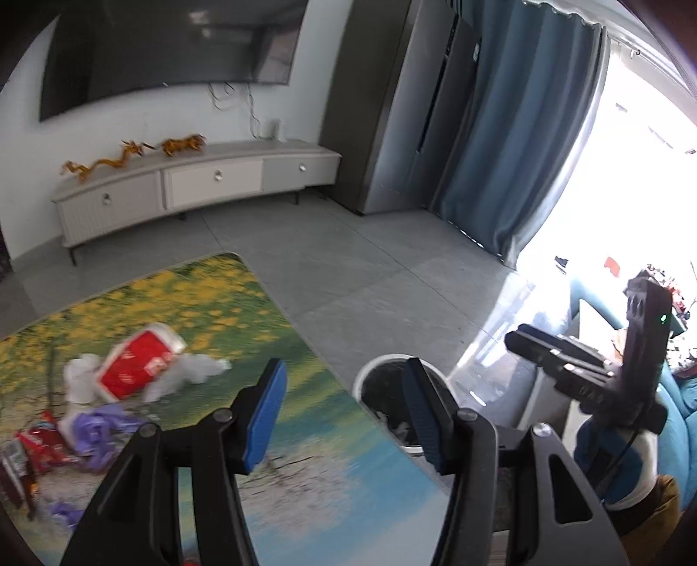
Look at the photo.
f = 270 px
pixel (x=394, y=232) depth estimate:
1.8 m
pixel (x=483, y=311) depth:
1.3 m
camera-to-pixel (x=432, y=252) distance:
1.7 m
depth at pixel (x=163, y=206):
1.1 m
range delta pixel (x=424, y=198) minus pixel (x=228, y=119):
0.8 m
pixel (x=328, y=232) observed depth:
1.6 m
point-to-point distance pixel (x=424, y=198)–pixel (x=483, y=311):
1.2 m
